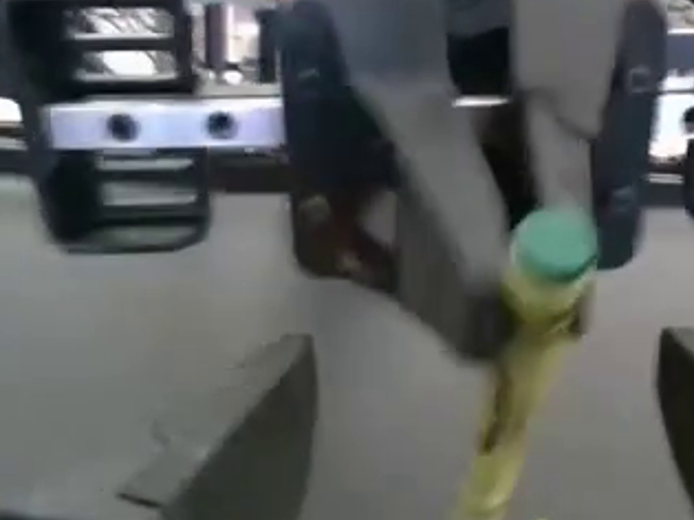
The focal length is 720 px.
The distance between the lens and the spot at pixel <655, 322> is 44.0 centimetres.
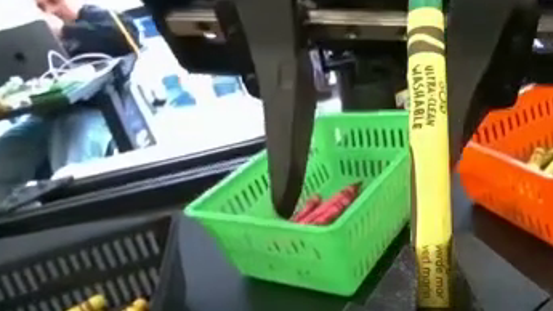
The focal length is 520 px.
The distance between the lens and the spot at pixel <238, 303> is 32.1 centimetres.
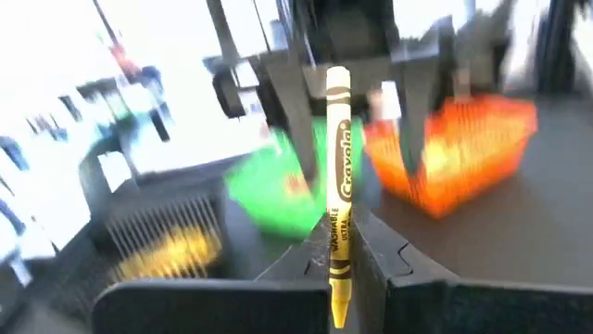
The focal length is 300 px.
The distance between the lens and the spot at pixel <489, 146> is 29.4 centimetres.
